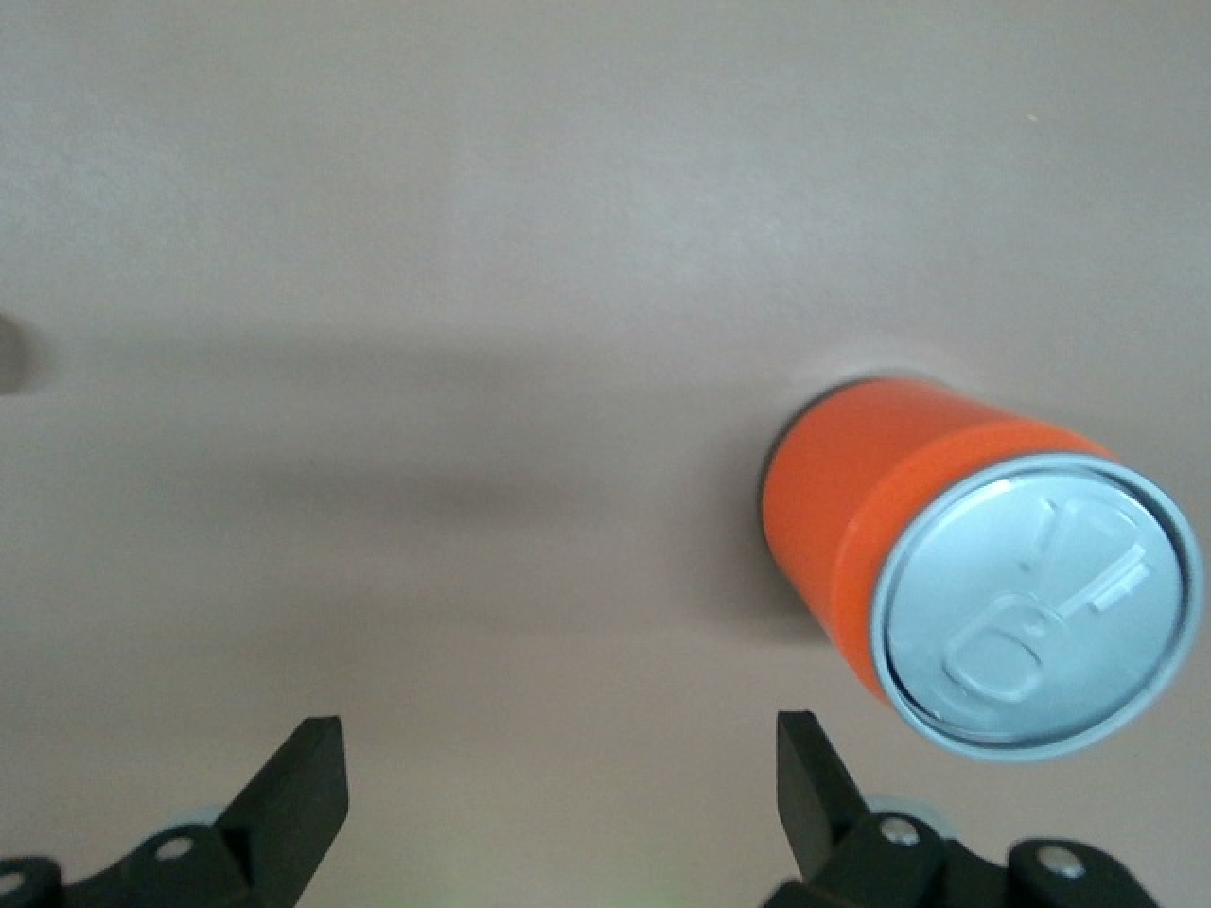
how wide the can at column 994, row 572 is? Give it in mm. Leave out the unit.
164

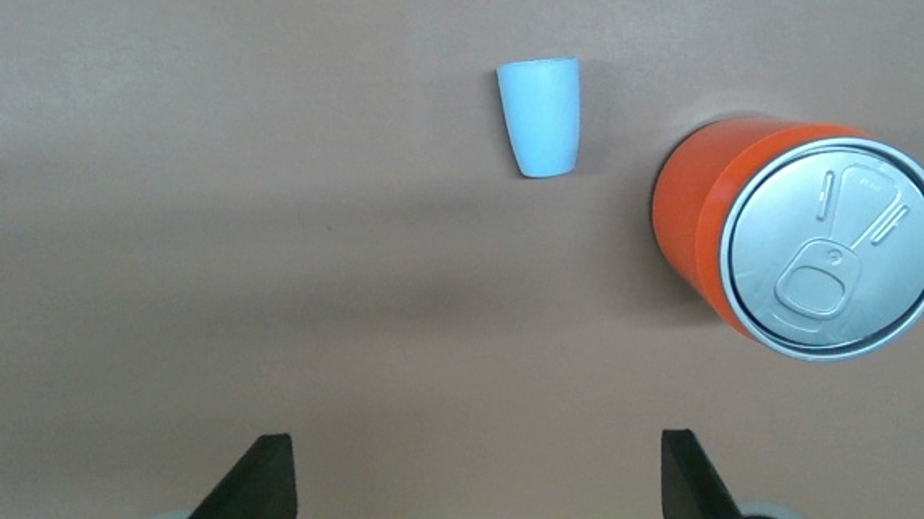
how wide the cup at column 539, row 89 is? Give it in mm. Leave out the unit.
70

